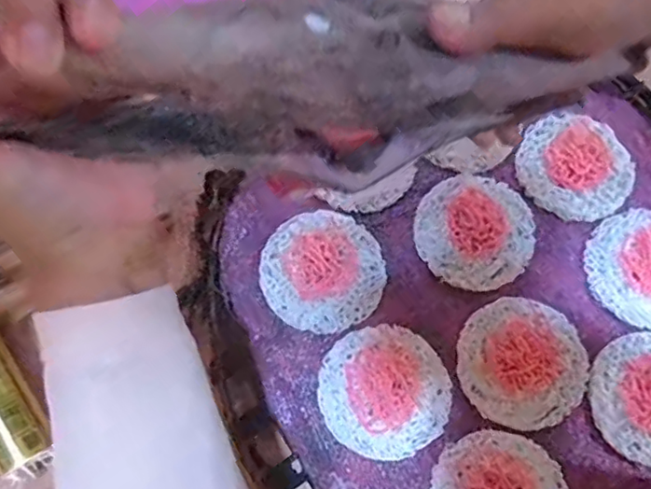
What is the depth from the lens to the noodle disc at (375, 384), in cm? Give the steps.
Opposite edges: (384, 323), (384, 461)
Actual size across the view ≈ 8.6 cm
Size in pixels = 461 - 323 = 138 px
Focal length ≈ 590 px
Depth = focal length * actual size / size in pixels = 590 * 8.6 / 138 = 36.8 cm
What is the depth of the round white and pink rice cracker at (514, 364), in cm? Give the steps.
Opposite edges: (520, 297), (521, 431)
Actual size across the view ≈ 8.6 cm
Size in pixels = sqrt((521 - 520)^2 + (431 - 297)^2) = 134 px
Depth = focal length * actual size / size in pixels = 590 * 8.6 / 134 = 37.9 cm
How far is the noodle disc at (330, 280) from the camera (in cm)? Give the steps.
Opposite edges: (258, 273), (387, 273)
Actual size across the view ≈ 8.5 cm
Size in pixels = 387 - 258 = 129 px
Depth = focal length * actual size / size in pixels = 590 * 8.5 / 129 = 38.9 cm
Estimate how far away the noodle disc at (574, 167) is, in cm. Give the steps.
Opposite edges: (515, 167), (635, 167)
Actual size across the view ≈ 8.6 cm
Size in pixels = 635 - 515 = 120 px
Depth = focal length * actual size / size in pixels = 590 * 8.6 / 120 = 42.3 cm
